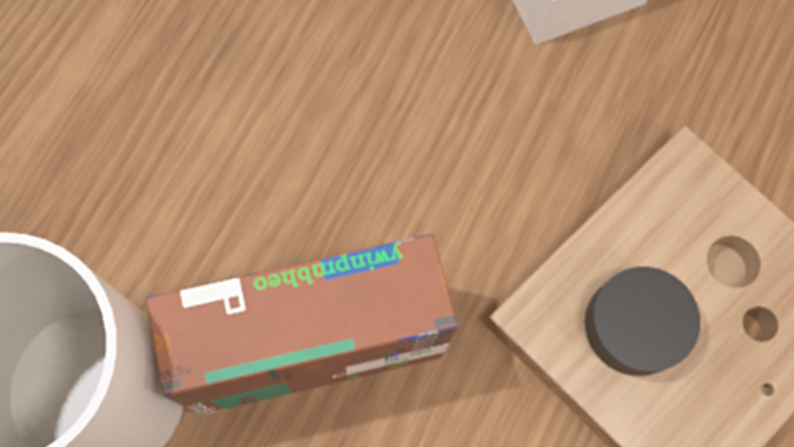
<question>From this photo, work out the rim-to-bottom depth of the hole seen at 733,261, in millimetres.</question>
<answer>16</answer>
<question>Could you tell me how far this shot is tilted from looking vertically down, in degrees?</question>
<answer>18</answer>
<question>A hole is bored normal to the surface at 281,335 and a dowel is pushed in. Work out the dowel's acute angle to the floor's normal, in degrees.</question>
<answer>0</answer>
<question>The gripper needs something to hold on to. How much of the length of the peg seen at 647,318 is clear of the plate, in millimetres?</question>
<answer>17</answer>
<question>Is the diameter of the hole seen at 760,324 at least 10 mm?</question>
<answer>Yes.</answer>
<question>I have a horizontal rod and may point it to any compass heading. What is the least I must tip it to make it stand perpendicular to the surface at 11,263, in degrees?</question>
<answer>0</answer>
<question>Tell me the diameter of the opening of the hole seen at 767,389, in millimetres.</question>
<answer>6</answer>
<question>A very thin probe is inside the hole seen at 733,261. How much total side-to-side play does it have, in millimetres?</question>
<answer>26</answer>
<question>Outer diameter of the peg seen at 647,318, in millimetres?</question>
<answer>47</answer>
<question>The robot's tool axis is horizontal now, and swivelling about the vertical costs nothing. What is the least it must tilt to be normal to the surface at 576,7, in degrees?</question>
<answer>0</answer>
